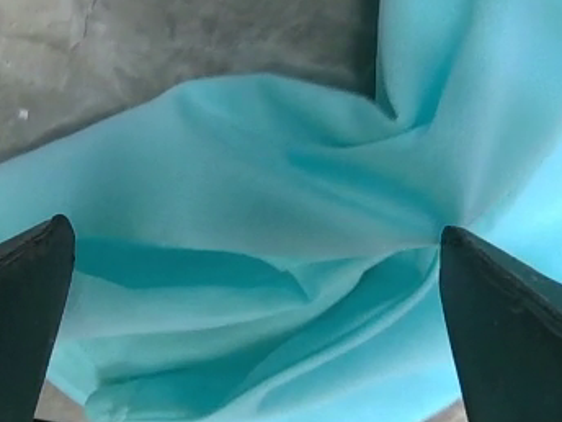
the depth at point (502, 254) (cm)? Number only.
12.3
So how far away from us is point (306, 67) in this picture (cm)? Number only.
18.2
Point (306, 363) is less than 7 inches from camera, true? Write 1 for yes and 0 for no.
0
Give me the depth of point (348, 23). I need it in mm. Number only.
178
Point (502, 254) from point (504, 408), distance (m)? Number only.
0.029
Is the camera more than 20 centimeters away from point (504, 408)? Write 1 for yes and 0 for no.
0
